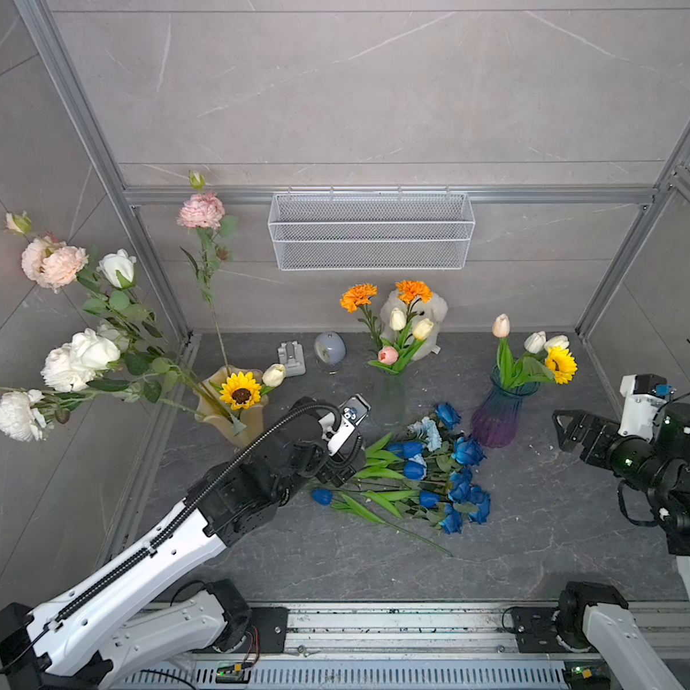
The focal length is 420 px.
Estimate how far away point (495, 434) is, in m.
0.941
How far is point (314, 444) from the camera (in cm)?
50.9
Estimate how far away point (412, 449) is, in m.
0.847
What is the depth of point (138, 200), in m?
0.928
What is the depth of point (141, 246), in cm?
101.5
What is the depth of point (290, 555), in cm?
84.1
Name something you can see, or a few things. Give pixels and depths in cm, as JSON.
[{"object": "small yellow sunflower", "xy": [241, 391], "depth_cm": 77.8}, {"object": "small white rose", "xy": [15, 414], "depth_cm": 52.6}, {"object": "pink rose", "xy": [200, 210], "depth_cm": 74.8}, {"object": "white rose tall stem", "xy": [118, 266], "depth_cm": 70.1}, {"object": "peach rose pair top", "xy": [50, 262], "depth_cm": 62.5}]
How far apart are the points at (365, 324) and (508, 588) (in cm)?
58.2
